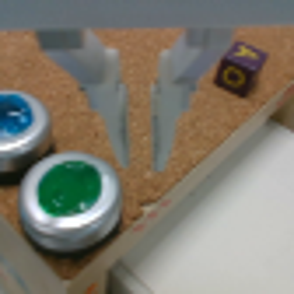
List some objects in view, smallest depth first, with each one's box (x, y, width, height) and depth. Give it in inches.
1. green silver round button: [21, 150, 101, 102], 9.3 in
2. blue silver round button: [0, 91, 52, 81], 10.3 in
3. purple letter cube: [214, 42, 52, 56], 13.5 in

